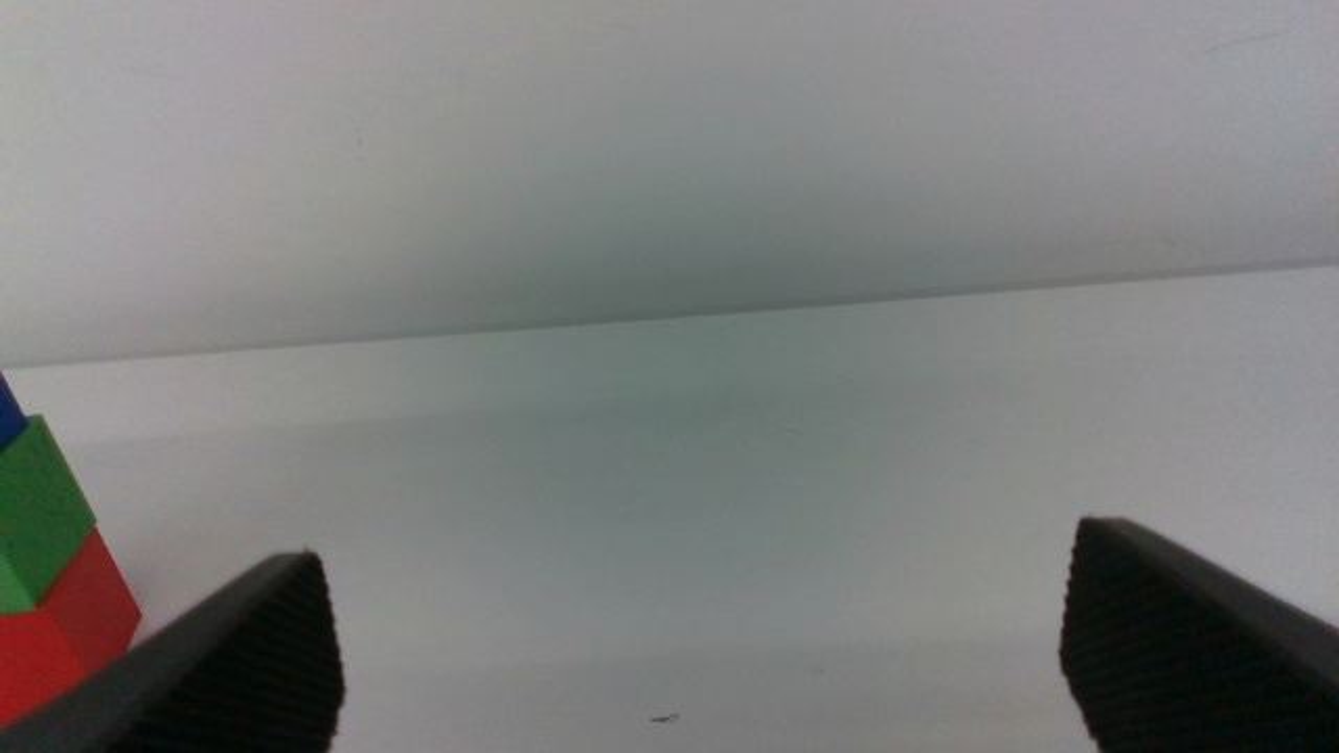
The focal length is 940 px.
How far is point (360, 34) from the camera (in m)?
0.595
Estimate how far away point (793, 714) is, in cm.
31.8
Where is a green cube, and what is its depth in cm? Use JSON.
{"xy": [49, 521], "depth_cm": 34.8}
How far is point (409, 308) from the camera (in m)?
0.686
